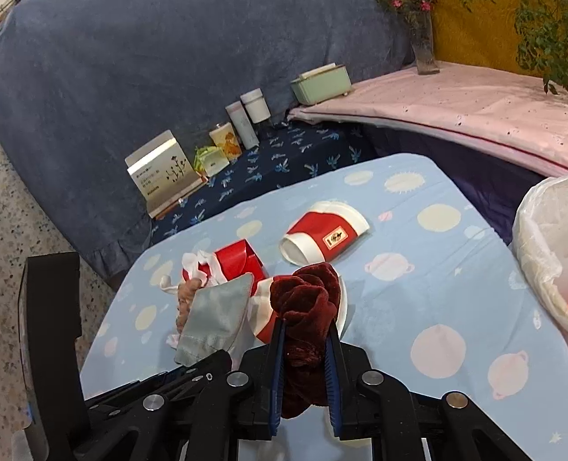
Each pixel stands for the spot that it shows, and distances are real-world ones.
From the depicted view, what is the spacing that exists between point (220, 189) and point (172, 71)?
0.51 metres

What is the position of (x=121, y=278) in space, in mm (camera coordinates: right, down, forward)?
(-656, 173, 959)

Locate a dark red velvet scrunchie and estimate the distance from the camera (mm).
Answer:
(307,306), 128 mm

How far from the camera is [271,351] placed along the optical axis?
91mm

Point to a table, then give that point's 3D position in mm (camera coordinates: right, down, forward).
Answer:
[459, 271], at (170, 37, 227)

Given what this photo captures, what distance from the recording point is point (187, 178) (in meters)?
0.91

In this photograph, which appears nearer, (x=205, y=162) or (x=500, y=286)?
(x=500, y=286)

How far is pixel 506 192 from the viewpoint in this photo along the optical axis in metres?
0.49

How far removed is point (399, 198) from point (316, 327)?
0.971 feet

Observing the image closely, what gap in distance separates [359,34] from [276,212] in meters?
0.99

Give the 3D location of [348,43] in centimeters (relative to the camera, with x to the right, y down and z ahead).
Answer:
(25.0, -80.1, 95.1)

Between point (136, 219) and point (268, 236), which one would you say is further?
point (136, 219)

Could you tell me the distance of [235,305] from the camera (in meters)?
0.21

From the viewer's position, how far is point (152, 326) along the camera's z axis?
0.37 meters

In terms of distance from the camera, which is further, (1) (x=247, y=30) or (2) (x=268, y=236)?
(1) (x=247, y=30)

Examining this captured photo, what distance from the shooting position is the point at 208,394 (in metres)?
0.07

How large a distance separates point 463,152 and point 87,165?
115.9 cm

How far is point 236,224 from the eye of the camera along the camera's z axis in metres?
0.48

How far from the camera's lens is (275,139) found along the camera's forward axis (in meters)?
1.00
